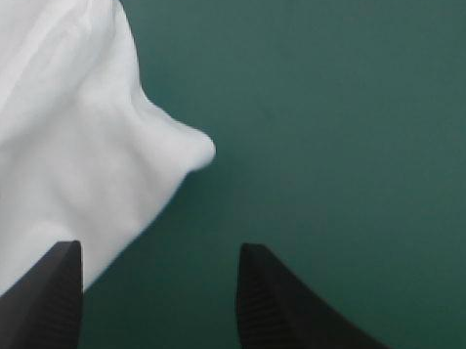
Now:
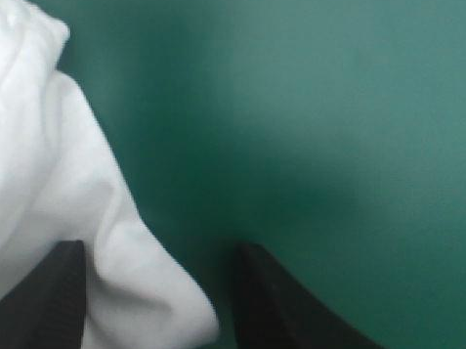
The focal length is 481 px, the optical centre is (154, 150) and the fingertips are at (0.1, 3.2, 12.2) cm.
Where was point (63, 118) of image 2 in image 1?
[112, 26]
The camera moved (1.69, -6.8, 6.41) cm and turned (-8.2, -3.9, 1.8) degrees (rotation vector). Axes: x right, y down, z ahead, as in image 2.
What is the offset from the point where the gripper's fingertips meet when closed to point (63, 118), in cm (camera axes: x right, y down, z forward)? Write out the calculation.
In image 1: (112, 26)
Lens distortion: small
Corrected for the turn = (112, 26) rotated by (8.2, 3.9, -1.8) degrees = (138, -49)
Parallax in y = -49 − 118 = -167 px
Pixels from centre = -49 − 150 = -199 px
Depth = (focal length × move down − pixels from centre × move ahead) ÷ parallax = (481 × (-6.8) − (-199) × 6.41) ÷ (-167) = (-3270.8 − (-1275.59)) ÷ (-167) = -1995.21 ÷ (-167) = 11.9 cm
Right of the camera = (x − centre x) × depth ÷ focal length = (63 − 154) × 11.9 ÷ 481 = -2.3 cm
Down from the camera = (y − centre y) × depth ÷ focal length = (118 − 150) × 11.9 ÷ 481 = -0.8 cm
Offset = (right, down, depth) − fingertips = (-2.3, -0.8, 11.9) − (0.1, 3.2, 12.2) = (-2.4, -4.0, -0.3) cm
Is that point where the fingertips would close? no
